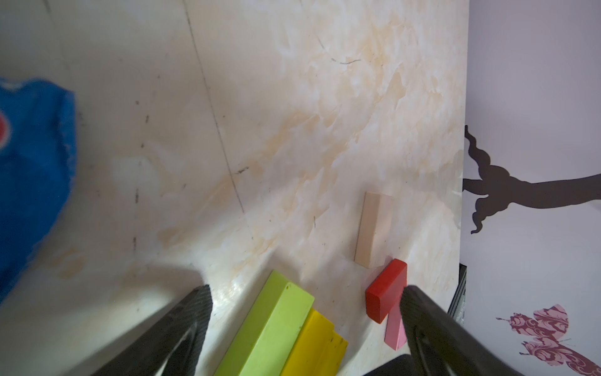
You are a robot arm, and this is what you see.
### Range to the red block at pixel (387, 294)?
19.8 centimeters from the camera.

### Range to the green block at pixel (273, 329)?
11.0 centimeters from the camera.

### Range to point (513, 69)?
39.7 centimeters from the camera.

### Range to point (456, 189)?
39.6 centimeters from the camera.

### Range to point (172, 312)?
7.7 centimeters from the camera.

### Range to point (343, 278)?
16.6 centimeters from the camera.

